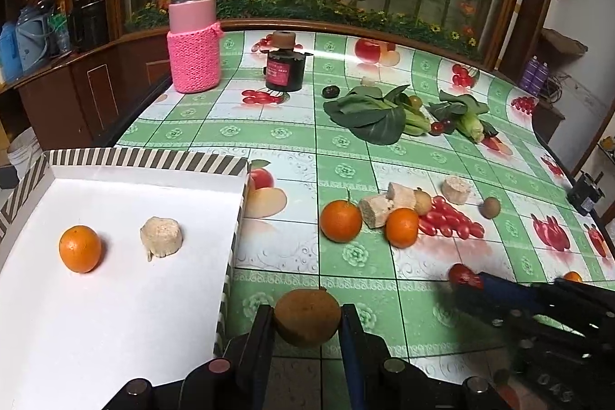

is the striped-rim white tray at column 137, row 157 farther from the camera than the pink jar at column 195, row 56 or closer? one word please closer
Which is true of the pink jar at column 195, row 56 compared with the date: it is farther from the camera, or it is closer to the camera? farther
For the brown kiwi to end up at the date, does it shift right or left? right
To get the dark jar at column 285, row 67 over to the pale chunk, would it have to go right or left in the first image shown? left
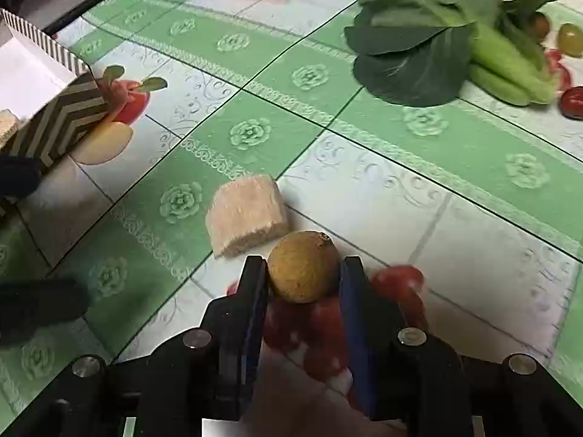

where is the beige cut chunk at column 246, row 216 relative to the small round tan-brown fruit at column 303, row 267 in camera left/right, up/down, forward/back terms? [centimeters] left: 2, up: 1 and forward: 2
